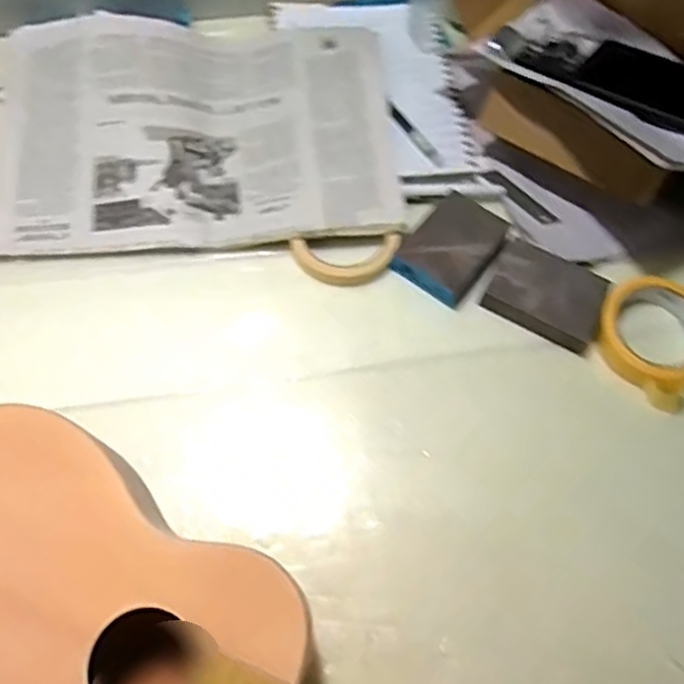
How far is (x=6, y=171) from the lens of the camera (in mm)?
667

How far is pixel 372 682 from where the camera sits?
486 millimetres

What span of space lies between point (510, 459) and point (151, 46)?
541 millimetres

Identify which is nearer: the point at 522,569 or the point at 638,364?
the point at 522,569

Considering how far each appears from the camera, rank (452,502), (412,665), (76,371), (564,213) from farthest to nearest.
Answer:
(564,213)
(76,371)
(452,502)
(412,665)

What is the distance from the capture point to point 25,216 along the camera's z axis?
64.2cm

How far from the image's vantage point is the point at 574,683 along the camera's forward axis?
48.9 centimetres

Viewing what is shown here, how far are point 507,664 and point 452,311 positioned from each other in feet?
0.940

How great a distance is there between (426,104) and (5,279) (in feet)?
1.434

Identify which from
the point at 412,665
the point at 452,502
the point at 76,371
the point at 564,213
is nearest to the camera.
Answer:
the point at 412,665

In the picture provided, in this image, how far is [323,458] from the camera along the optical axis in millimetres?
561

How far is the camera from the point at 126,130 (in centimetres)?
66.5

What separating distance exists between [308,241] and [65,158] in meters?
0.249

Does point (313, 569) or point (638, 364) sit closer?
point (313, 569)

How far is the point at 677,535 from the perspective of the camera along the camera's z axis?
528 mm

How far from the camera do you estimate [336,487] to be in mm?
551

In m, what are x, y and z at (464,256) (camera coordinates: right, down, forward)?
(0.108, -0.075, 0.606)

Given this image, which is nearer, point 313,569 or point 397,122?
point 313,569

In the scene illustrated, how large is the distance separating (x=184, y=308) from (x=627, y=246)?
1.387 ft

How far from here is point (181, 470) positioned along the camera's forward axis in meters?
0.555

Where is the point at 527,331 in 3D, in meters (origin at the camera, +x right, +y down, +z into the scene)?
(0.162, -0.009, 0.604)

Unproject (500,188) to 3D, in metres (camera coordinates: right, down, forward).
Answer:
(0.155, -0.150, 0.673)

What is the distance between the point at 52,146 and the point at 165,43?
6.54 inches
